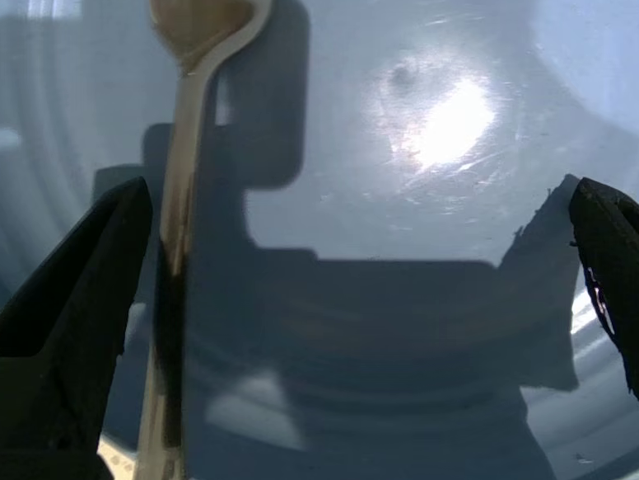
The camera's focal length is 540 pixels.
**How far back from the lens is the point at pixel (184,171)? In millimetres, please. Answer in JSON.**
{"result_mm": 115}

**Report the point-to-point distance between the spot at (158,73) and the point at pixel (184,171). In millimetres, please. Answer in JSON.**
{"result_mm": 23}

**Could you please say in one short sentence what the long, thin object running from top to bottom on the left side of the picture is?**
It looks like an eating utensil, probably a spoon, with a long, thin handle.

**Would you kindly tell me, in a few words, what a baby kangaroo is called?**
A joey

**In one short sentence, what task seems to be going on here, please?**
The gripper seems to be reaching into a blue-grey dish, perhaps to pick up the utensil there.

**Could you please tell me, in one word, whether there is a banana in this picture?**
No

